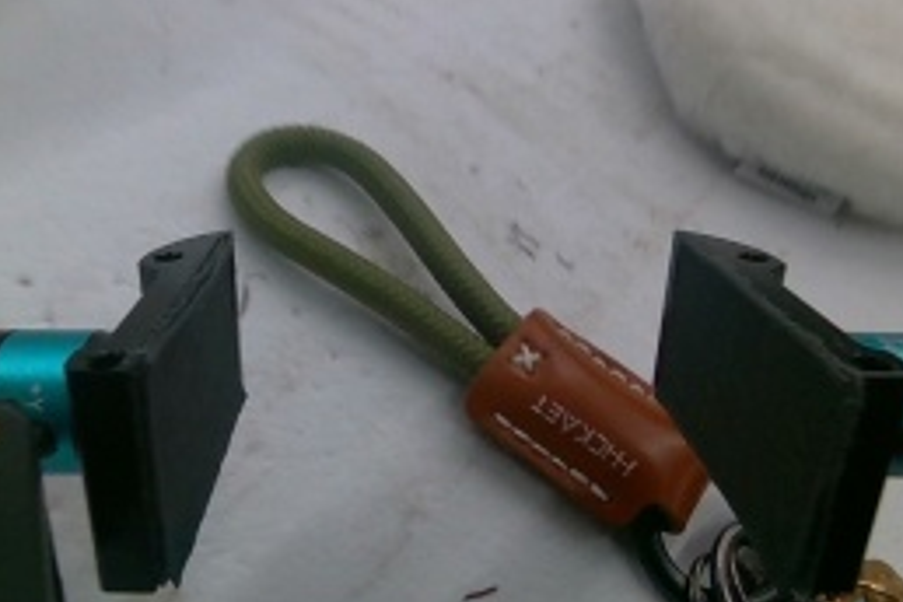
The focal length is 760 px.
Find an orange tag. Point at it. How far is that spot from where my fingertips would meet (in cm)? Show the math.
Where the fingertips would meet: pixel (450, 330), depth ≈ 11.4 cm
Orange tag: pixel (561, 404), depth ≈ 12.2 cm
Ahead = object depth − fingertip depth = 12.2 − 11.4 = 0.8 cm
Right of the fingertips ≈ 1.9 cm
Down from the fingertips ≈ 1.2 cm
Distance = √(ahead² + right² + down²) = √(0.8² + 1.9² + 1.2²) = 2.4 cm
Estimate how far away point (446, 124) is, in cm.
17.8
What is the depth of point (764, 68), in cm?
16.8
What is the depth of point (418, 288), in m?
0.15
